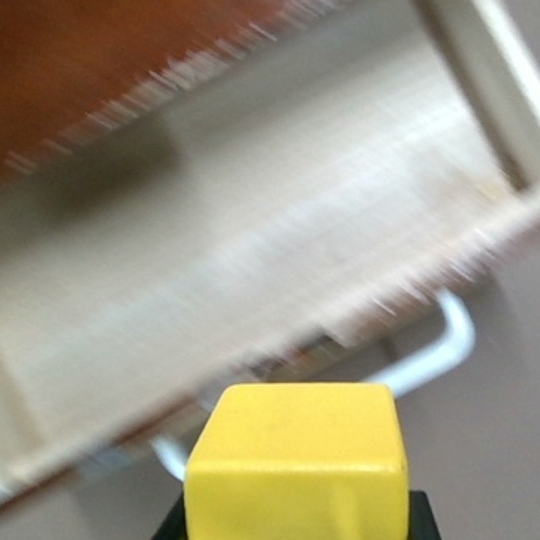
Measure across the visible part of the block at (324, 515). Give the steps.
Actual size ≈ 5.0 cm
Edge pixels: (186, 521), (409, 512)
Apparent size = √((409 - 186)² + (521 - 512)²) = 223 px
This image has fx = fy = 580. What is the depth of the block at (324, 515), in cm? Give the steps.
Depth = focal length · actual size / apparent size = 580 · 5.0 / 223 = 13.0 cm
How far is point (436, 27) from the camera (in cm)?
31.3
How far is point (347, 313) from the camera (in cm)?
26.4
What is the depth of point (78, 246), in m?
0.32
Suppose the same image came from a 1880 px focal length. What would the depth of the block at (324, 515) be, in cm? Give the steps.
Depth = focal length · actual size / apparent size = 1880 · 5.0 / 223 = 42.2 cm
